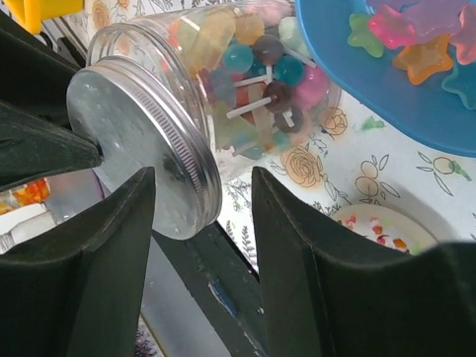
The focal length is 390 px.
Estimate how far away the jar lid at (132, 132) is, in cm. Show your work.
True span ≈ 7.7 cm
Opposite edges: (85, 68), (203, 226)
Span in pixels = √((203 − 85)² + (226 − 68)²) = 197 px
Depth = focal length × true span ÷ span in pixels = 390 × 7.7 ÷ 197 = 15.2 cm
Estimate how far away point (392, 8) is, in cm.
15.4
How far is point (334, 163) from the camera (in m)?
0.215
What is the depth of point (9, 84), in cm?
20.1
